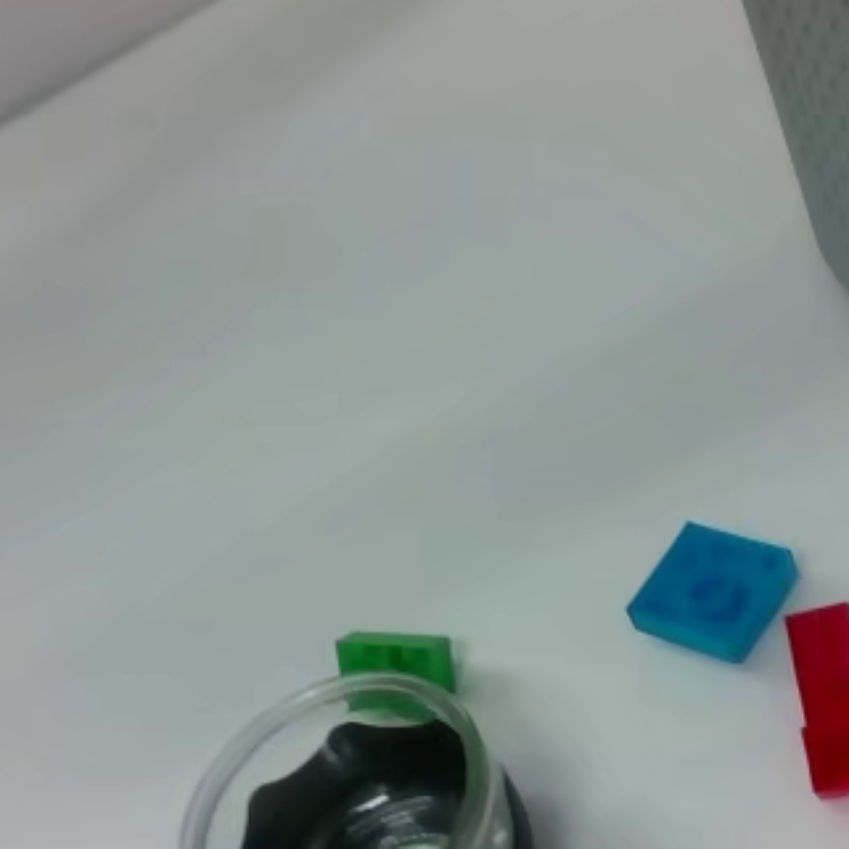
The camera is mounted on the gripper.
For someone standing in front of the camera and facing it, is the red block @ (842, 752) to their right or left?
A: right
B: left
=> B
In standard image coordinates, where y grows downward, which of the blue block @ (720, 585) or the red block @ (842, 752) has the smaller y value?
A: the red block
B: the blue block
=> B
